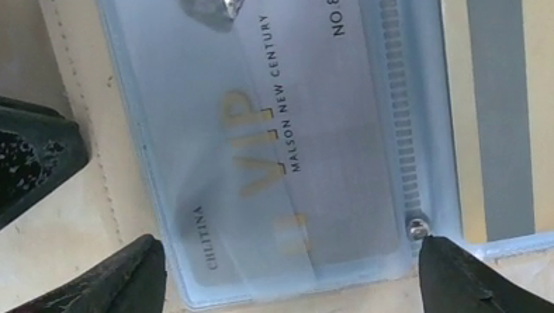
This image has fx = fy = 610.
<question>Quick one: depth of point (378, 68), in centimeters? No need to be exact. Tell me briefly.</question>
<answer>Point (378, 68) has a depth from the camera of 15 cm.</answer>
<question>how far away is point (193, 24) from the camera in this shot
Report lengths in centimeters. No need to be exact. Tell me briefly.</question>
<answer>Point (193, 24) has a depth from the camera of 15 cm.</answer>
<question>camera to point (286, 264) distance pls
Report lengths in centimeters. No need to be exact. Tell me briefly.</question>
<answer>The estimated depth of point (286, 264) from the camera is 17 cm.</answer>
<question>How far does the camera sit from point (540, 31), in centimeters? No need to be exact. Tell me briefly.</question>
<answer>Measured from the camera, point (540, 31) is 14 cm away.</answer>
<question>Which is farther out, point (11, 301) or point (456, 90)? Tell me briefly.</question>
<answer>Measured from the camera, the farther of point (11, 301) and point (456, 90) is point (11, 301).</answer>
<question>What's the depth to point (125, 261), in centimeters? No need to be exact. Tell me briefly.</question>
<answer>The distance from the camera to point (125, 261) is 12 cm.</answer>
